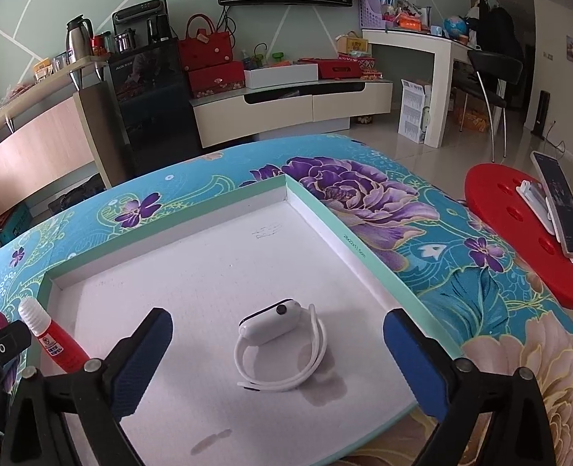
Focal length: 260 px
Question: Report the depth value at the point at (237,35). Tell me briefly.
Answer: Roughly 1197 mm.

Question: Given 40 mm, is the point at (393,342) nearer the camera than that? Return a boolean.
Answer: false

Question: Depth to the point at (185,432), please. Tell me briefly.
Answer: 115 mm from the camera.

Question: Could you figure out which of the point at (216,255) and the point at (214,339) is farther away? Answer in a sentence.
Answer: I think the point at (216,255).

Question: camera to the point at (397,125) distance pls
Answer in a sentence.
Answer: It's about 1700 mm away.

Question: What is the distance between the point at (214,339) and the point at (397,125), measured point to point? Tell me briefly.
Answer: About 1982 mm, straight-line.

